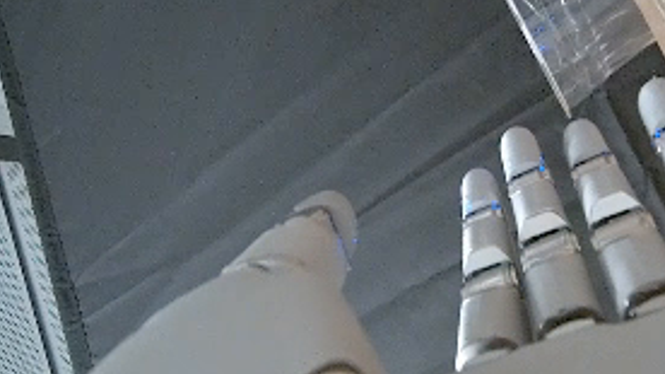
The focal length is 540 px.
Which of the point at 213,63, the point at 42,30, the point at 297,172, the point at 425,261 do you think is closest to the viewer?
the point at 425,261

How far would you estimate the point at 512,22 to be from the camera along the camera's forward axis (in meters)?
0.58

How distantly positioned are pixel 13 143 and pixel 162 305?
53.16 inches

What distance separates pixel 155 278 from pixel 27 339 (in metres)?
1.01

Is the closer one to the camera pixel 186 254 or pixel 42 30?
pixel 186 254

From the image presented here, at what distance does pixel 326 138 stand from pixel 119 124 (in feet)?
1.15

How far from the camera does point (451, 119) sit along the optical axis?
1.974 feet

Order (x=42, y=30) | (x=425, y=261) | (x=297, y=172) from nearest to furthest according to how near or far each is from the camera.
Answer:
1. (x=425, y=261)
2. (x=297, y=172)
3. (x=42, y=30)

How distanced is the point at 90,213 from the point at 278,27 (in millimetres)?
372

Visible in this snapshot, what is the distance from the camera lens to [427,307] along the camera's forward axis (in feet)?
1.94

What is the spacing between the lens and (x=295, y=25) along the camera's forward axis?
29.08 inches

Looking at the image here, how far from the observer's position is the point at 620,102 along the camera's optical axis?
509 mm

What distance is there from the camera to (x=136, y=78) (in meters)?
0.88

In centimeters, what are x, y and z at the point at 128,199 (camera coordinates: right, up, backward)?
(-26.6, -1.6, -84.9)

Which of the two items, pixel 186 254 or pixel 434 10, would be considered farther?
pixel 186 254

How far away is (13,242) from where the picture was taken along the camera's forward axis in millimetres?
1740

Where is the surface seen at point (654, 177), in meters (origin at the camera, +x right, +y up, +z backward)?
(0.324, 0.009, -0.481)

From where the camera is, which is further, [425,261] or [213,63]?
[213,63]

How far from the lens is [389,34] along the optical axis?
0.66m

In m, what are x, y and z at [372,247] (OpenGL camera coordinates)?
(0.051, -0.065, -0.635)

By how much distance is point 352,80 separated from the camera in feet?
2.23

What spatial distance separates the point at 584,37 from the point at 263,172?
0.53 meters

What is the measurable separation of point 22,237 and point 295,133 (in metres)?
1.32
